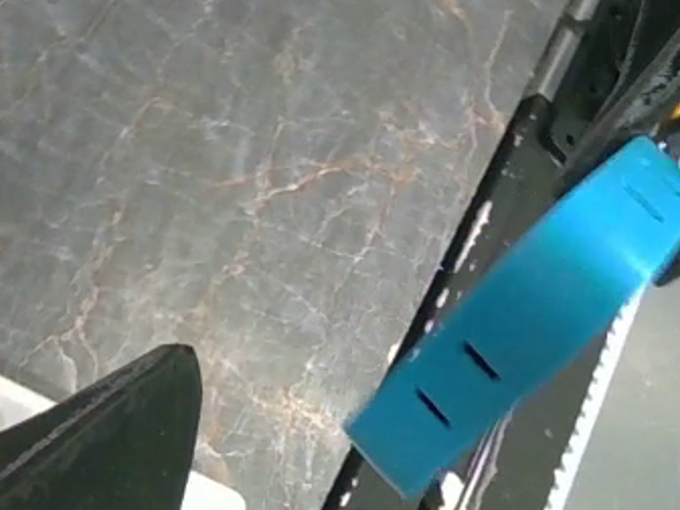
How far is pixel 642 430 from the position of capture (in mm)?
503

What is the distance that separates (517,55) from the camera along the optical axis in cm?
48.2

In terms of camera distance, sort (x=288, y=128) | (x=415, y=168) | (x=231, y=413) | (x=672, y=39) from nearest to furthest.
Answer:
(x=672, y=39), (x=231, y=413), (x=288, y=128), (x=415, y=168)

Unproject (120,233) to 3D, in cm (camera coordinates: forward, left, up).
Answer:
(35.7, 8.4, 0.8)

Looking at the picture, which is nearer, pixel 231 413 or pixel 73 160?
pixel 73 160

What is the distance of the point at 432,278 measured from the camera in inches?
17.39

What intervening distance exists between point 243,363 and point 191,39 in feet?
0.455

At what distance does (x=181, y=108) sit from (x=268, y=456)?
15.1 cm

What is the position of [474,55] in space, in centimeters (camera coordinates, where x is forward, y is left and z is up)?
(46.4, -7.3, 10.7)

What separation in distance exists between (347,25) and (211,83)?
0.263 ft

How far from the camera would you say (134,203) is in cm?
36.1

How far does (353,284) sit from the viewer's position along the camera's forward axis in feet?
1.347

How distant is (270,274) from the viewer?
0.389 metres

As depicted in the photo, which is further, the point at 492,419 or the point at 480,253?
the point at 480,253

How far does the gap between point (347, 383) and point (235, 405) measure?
0.055m

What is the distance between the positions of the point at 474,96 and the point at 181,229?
180 mm

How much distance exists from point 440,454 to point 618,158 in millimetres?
53

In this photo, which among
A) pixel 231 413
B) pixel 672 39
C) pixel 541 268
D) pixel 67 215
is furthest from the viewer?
pixel 231 413

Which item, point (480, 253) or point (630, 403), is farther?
point (630, 403)

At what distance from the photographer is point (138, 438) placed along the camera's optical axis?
0.125 meters

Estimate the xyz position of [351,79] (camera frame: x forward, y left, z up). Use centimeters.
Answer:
(42.1, -0.7, 8.4)

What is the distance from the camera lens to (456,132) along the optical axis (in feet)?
1.483

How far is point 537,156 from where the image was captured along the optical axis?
1.580 ft
